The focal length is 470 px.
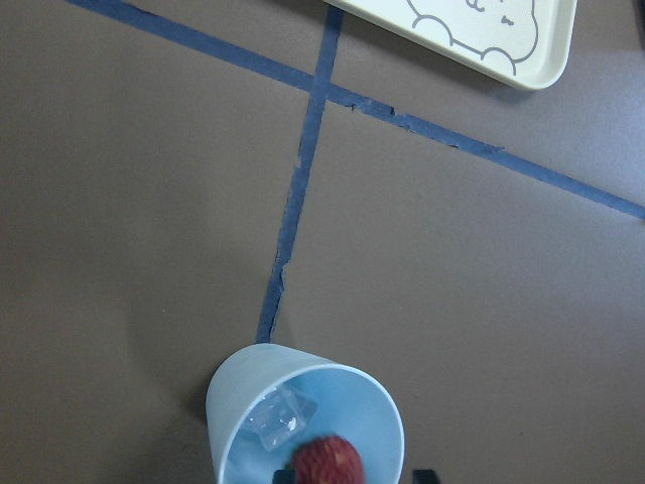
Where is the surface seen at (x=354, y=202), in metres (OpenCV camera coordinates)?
(0.018, -0.025, 0.272)

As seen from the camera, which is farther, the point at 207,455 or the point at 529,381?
the point at 529,381

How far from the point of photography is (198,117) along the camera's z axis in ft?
0.771

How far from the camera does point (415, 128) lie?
0.287m

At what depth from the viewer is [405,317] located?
28.8cm

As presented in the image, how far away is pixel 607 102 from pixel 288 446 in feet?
1.096

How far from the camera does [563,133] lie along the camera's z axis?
336mm

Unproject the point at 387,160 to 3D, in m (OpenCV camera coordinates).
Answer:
(0.038, -0.050, 0.279)

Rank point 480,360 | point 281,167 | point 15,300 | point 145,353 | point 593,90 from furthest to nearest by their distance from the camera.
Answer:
1. point 593,90
2. point 480,360
3. point 281,167
4. point 145,353
5. point 15,300

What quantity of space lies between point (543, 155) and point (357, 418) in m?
0.229

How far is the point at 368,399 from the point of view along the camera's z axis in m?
0.203

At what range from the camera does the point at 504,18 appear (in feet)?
1.015

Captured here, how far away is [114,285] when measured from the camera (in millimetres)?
222

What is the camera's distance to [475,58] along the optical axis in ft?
0.968

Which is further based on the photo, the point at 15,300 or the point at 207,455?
the point at 207,455

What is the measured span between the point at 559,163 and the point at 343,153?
0.565 feet

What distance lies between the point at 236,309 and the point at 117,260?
2.48 inches

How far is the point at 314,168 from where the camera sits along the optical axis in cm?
26.1

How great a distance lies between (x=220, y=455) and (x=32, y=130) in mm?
161

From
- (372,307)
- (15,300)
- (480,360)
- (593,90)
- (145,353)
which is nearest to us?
(15,300)

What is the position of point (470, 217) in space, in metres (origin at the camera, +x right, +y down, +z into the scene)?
(0.096, -0.018, 0.306)

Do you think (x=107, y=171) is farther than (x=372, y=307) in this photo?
No

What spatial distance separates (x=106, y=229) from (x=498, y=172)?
0.792 ft
